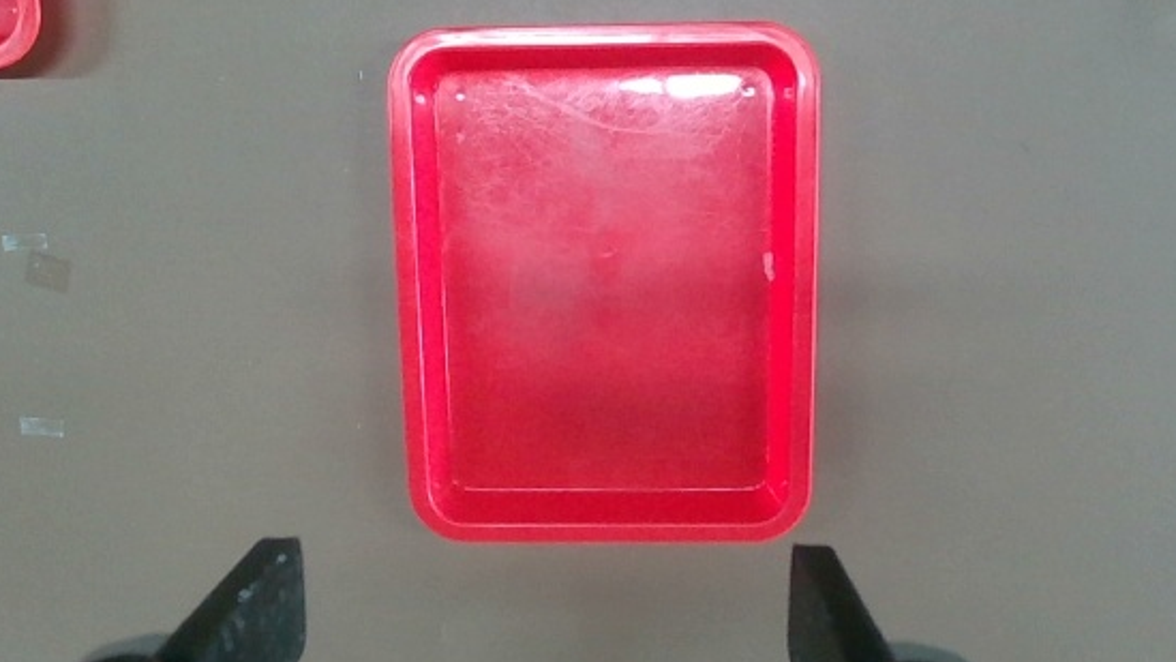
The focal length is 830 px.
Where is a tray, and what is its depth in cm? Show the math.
Location: (607, 183)
Opposite edges: (602, 26), (602, 538)
Apparent size = 538 - 26 = 512 px
Real size ~ 32.8 cm
Distance = focal length * real size / apparent size = 830 * 32.8 / 512 = 53.2 cm
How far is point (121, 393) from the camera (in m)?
0.574
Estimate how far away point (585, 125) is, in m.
0.535
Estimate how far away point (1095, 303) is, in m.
0.542
